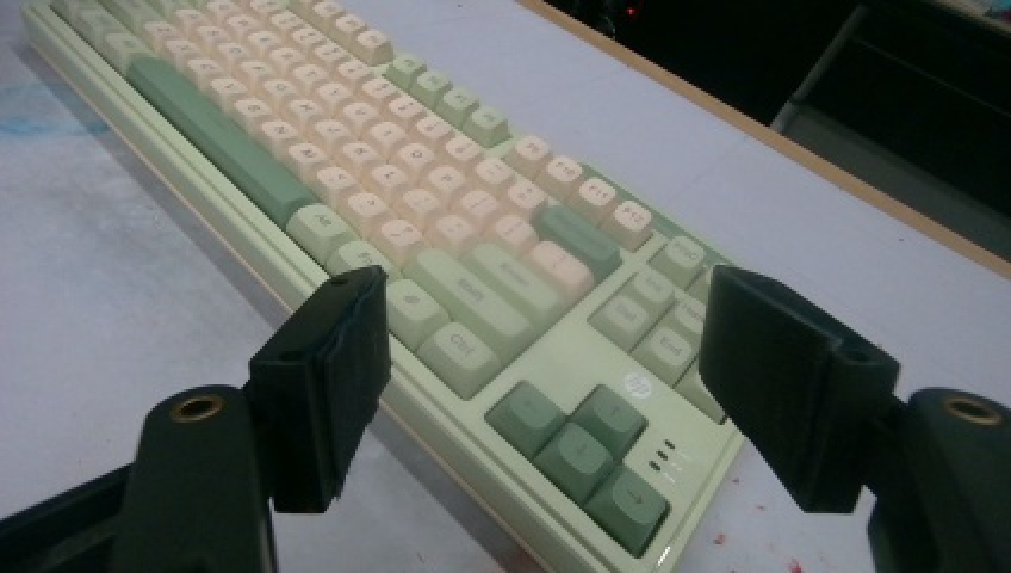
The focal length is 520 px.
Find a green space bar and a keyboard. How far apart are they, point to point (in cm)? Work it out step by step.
Green space bar: pixel (239, 158), depth ≈ 19.9 cm
Keyboard: pixel (346, 163), depth ≈ 21.5 cm
Offset across the image ≈ 3.7 cm
Depth offset = 21.5 − 19.9 = 1.6 cm
Distance = √(offset across the image² + depth offset²) = √(3.7² + 1.6²) = 4.0 cm
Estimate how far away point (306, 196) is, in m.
0.195
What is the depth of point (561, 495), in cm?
14.6
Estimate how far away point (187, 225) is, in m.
0.206
